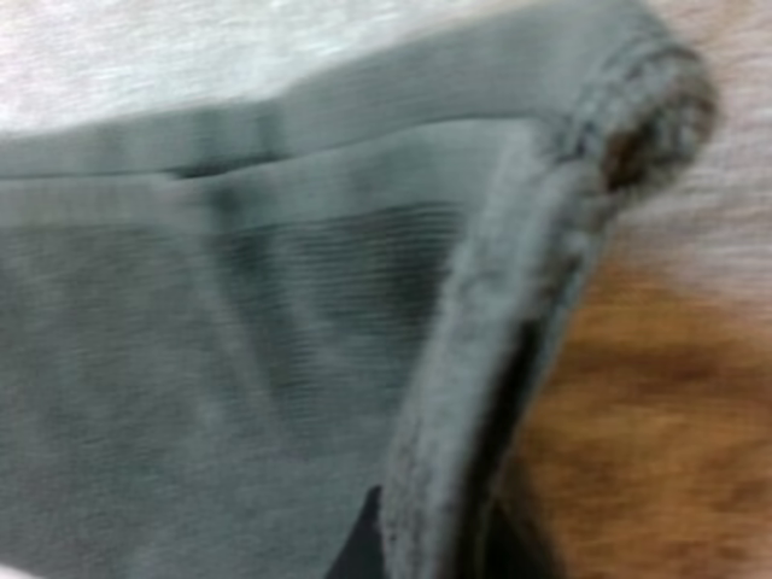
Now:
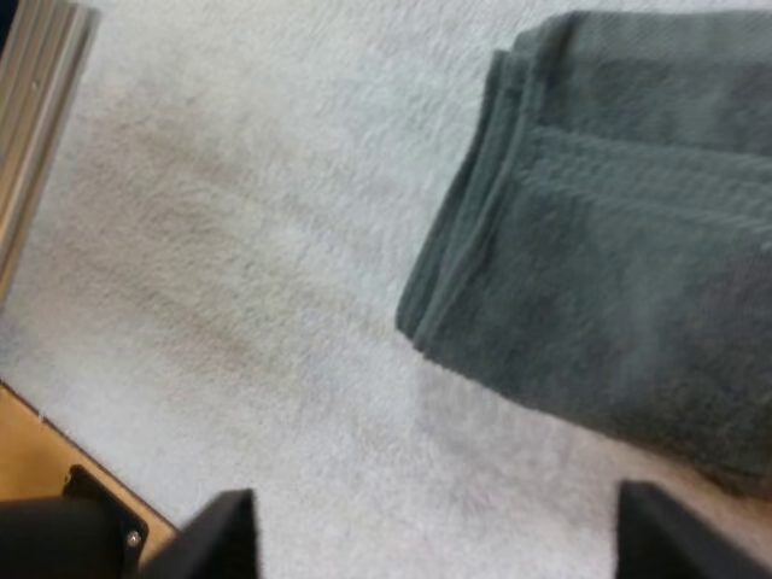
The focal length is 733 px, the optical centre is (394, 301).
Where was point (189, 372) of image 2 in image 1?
out of view
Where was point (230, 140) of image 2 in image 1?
out of view
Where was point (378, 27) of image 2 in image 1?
out of view
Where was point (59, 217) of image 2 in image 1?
out of view
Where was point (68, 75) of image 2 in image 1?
out of view
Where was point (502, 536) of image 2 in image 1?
out of view
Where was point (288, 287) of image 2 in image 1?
out of view
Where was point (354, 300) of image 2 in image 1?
out of view
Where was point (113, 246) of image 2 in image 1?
out of view
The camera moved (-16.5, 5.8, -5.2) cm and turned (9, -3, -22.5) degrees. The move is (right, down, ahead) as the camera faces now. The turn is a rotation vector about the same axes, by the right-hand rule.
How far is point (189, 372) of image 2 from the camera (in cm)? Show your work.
Same point in image 1: out of view, so can't triangulate
Depth by eye ≈ 41.5 cm
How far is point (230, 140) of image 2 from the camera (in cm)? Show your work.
Same point in image 1: out of view, so can't triangulate
Depth by eye ≈ 41.0 cm
